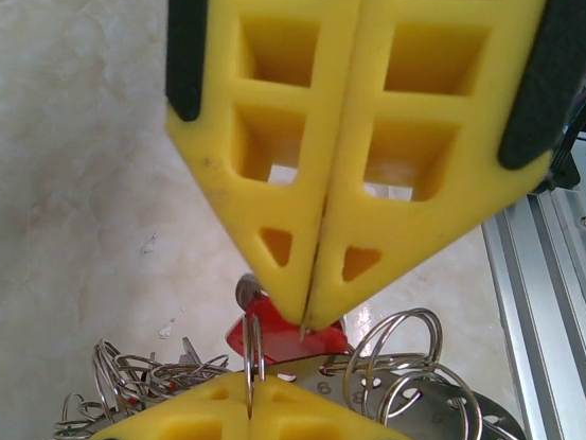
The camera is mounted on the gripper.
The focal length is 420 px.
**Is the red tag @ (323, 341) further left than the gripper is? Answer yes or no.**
no

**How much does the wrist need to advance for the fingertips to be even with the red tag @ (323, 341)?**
2.6 cm

